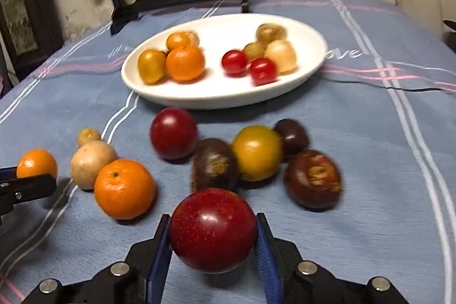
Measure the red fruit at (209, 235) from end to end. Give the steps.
Real size ~ 3.7 cm
Opposite edges: (193, 268), (231, 192)
Apparent size = sqrt((231 - 193)**2 + (268 - 192)**2) = 85 px
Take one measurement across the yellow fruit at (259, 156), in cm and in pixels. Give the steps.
Real size ~ 3.7 cm
Opposite edges: (250, 126), (267, 178)
Apparent size = sqrt((267 - 250)**2 + (178 - 126)**2) = 55 px
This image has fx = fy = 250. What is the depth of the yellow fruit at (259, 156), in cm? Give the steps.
Depth = focal length * real size / apparent size = 250 * 3.7 / 55 = 16.8 cm
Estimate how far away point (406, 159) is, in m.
0.167
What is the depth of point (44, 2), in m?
1.107
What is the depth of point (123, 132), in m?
0.246
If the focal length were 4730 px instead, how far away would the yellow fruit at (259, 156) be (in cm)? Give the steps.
Depth = focal length * real size / apparent size = 4730 * 3.7 / 55 = 318.2 cm
